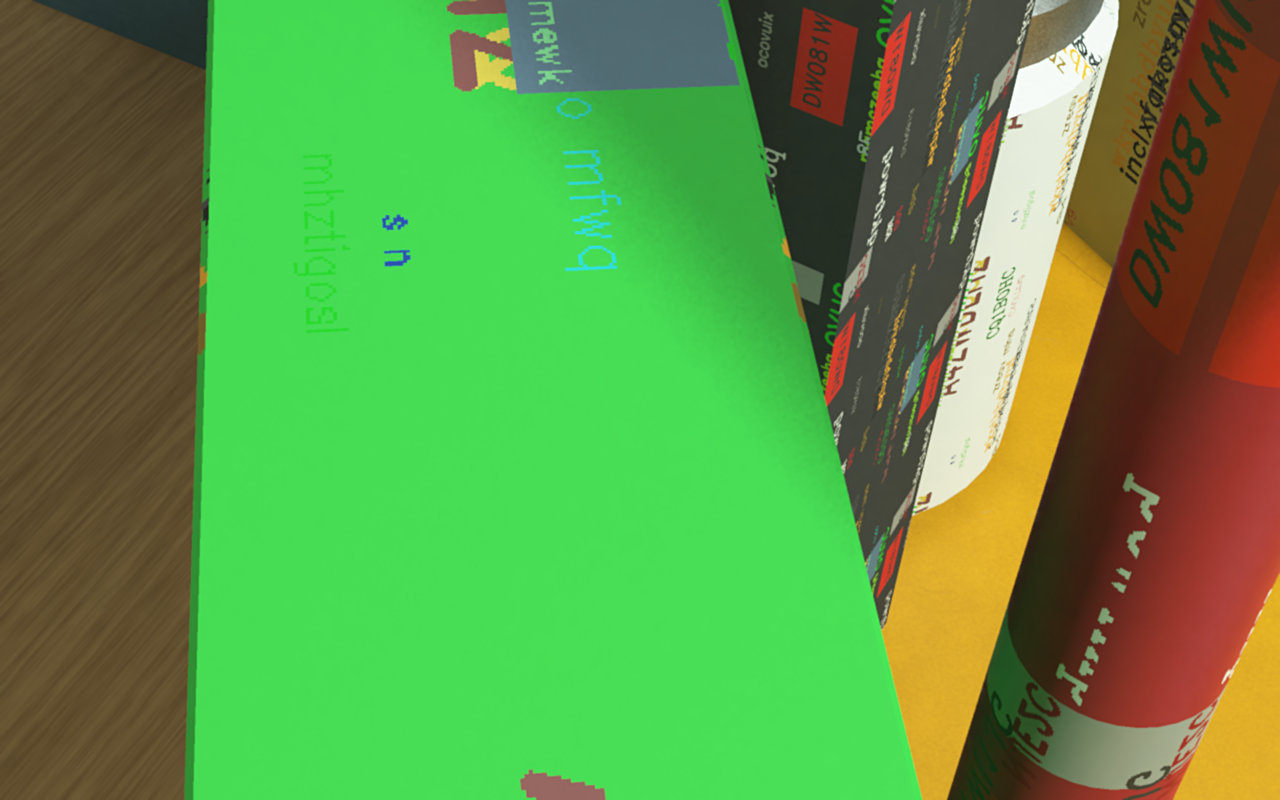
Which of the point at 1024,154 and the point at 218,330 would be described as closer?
the point at 218,330

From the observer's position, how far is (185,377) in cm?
161.2

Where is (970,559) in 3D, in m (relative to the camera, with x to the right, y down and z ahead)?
(0.069, 0.033, 0.424)

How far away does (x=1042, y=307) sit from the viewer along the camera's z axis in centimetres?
47.5

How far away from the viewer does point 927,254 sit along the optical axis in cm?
30.2

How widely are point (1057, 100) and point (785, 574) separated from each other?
19.3cm

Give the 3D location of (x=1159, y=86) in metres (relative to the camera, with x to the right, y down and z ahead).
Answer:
(0.114, -0.069, 0.445)

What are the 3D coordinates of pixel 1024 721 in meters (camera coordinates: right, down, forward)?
(0.042, 0.035, 0.221)

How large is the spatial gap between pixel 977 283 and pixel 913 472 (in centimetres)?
3.7

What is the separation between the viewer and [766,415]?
19.0 centimetres

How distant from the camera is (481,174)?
210 mm

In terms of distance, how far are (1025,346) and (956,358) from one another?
3.0 cm

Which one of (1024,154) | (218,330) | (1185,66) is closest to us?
(1185,66)

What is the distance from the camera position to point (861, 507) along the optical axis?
0.34m

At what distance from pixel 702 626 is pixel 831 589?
1.2 cm

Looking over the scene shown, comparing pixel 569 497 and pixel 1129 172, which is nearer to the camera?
pixel 569 497

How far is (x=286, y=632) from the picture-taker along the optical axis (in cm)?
17.1

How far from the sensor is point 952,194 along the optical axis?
0.30 m

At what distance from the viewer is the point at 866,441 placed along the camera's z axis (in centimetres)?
31.9

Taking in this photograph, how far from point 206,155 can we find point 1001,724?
0.11 metres

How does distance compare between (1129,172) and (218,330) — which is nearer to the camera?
(218,330)

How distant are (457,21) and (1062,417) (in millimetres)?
257

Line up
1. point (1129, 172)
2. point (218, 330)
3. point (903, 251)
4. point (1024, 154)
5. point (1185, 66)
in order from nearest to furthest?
point (1185, 66), point (218, 330), point (903, 251), point (1024, 154), point (1129, 172)
